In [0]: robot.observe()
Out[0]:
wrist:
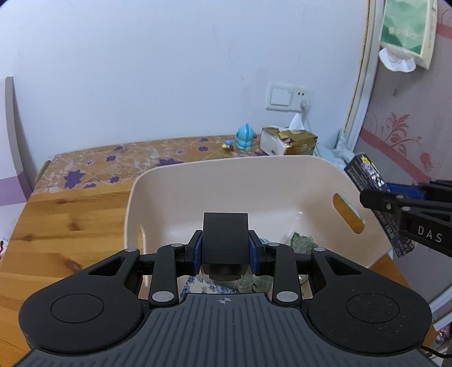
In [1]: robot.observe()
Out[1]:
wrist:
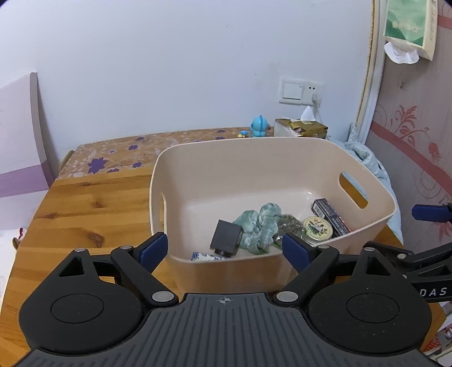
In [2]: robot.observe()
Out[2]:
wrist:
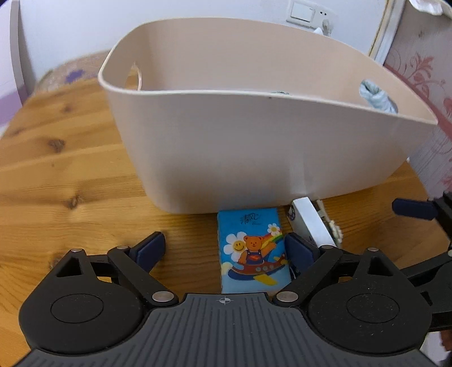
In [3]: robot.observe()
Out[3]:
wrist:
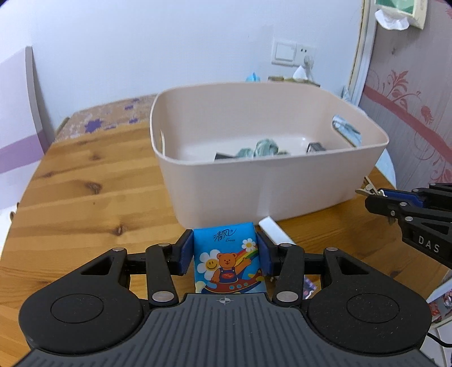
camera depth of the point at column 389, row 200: 16.9 cm
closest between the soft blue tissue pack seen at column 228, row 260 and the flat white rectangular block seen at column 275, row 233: the soft blue tissue pack
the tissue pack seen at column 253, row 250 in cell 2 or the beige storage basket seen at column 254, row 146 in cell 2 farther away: the tissue pack
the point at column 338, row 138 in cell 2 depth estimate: 10.2 cm
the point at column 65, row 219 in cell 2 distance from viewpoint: 15.6 cm
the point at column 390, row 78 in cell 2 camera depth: 18.1 cm
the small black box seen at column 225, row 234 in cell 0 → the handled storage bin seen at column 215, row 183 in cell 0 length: 17.5 cm
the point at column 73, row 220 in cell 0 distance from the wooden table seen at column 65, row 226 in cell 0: 2.0 cm
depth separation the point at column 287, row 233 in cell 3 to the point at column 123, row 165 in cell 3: 8.6 cm
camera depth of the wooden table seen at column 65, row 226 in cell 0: 30.2 cm
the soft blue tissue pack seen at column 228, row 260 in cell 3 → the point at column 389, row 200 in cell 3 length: 17.5 cm
